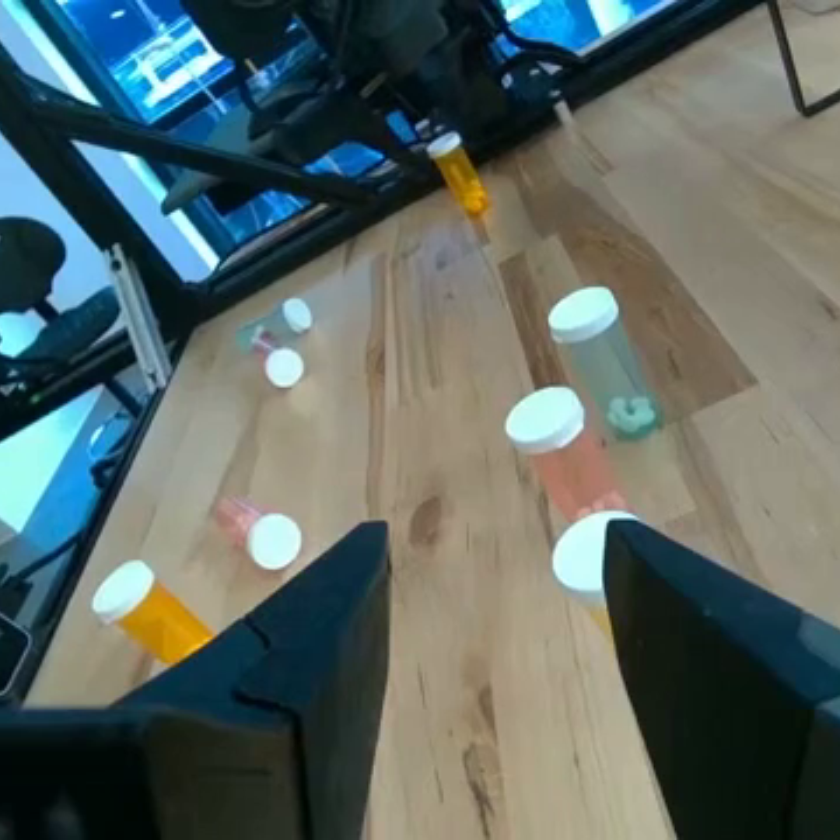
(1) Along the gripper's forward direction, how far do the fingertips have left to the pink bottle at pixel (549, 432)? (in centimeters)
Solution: approx. 12.8 centimeters
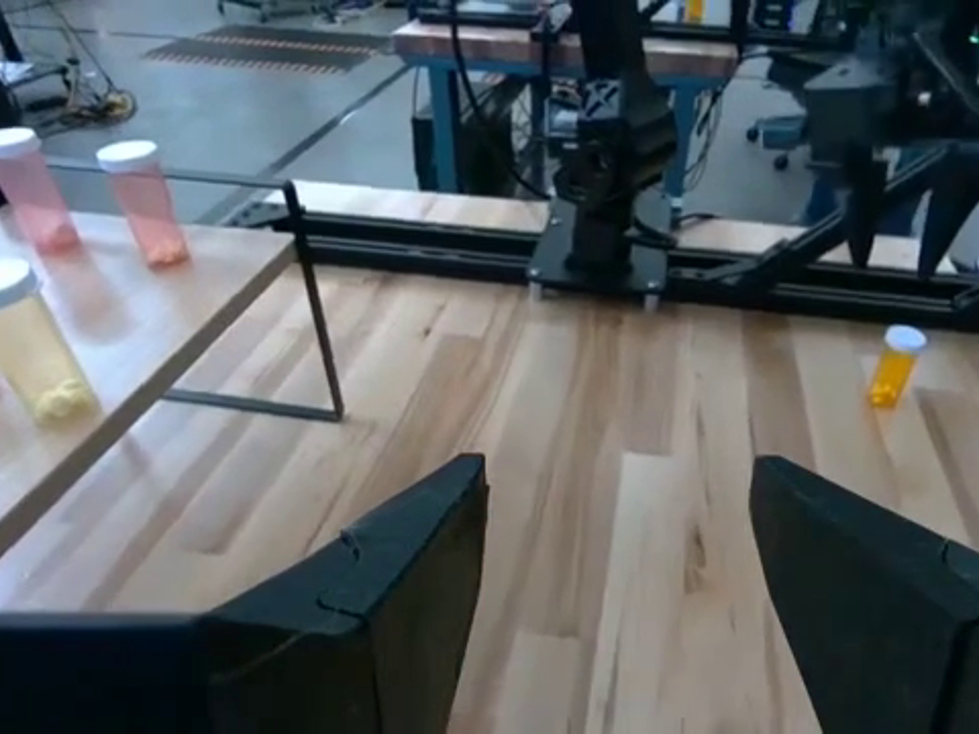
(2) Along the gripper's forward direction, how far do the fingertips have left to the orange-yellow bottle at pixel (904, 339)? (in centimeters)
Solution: approx. 35.6 centimeters
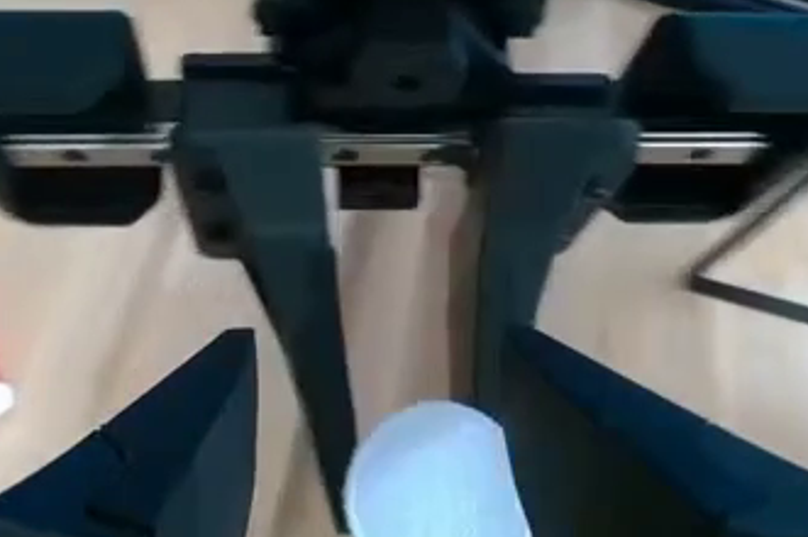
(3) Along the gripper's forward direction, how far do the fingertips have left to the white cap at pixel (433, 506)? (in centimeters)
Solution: approx. 0.8 centimeters
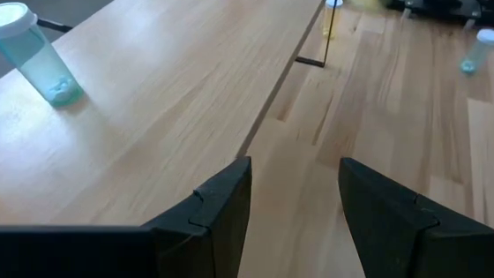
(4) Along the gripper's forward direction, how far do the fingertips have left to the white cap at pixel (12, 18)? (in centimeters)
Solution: approx. 6.9 centimeters
